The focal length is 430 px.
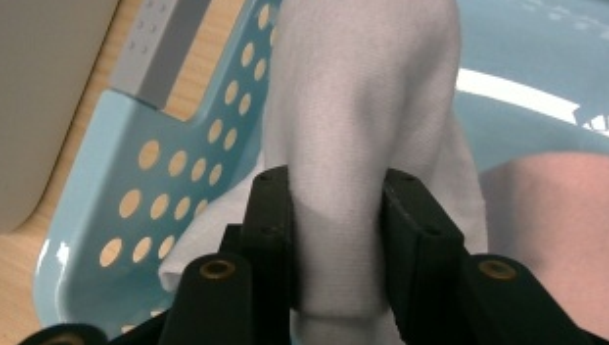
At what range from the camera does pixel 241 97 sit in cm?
16.3

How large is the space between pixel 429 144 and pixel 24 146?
6.39 inches

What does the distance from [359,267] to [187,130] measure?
0.249ft

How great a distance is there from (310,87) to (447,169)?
5.8 centimetres

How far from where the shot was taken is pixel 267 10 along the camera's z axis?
15.5 centimetres

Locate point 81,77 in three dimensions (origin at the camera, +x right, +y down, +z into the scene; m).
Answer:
(-0.102, -0.044, 0.193)

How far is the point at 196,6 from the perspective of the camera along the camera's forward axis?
11.6 cm

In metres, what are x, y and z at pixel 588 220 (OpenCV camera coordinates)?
(0.082, 0.014, 0.124)

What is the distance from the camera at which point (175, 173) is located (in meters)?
0.138

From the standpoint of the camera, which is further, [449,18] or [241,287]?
[449,18]

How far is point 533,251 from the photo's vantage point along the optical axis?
128 mm

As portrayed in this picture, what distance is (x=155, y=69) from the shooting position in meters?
0.111

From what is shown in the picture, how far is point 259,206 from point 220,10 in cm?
14.3

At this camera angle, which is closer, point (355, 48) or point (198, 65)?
point (355, 48)

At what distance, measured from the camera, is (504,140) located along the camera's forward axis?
17.3 centimetres

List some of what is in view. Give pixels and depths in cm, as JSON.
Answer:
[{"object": "white sock", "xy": [343, 185], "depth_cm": 8.7}]

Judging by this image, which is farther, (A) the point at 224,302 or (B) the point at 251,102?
(B) the point at 251,102

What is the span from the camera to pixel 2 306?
7.85 inches
